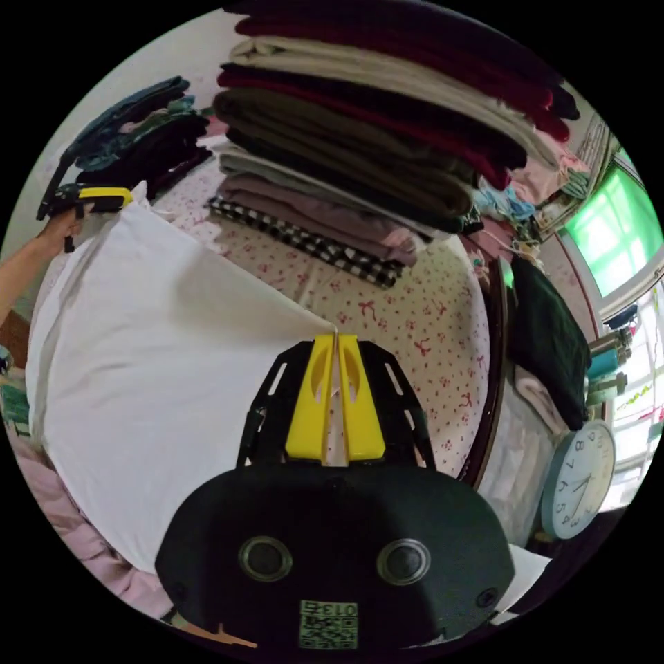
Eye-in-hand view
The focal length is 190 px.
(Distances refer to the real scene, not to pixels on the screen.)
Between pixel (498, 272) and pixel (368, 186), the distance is 36 cm.
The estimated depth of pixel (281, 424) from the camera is 7 cm.
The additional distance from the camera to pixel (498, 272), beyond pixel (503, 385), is 10 cm.
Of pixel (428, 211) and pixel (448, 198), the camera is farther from pixel (428, 211).
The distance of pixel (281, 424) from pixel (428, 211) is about 22 cm.
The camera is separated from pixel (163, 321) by 18 cm.
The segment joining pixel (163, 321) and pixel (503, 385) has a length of 47 cm.
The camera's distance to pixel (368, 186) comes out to 16 cm.
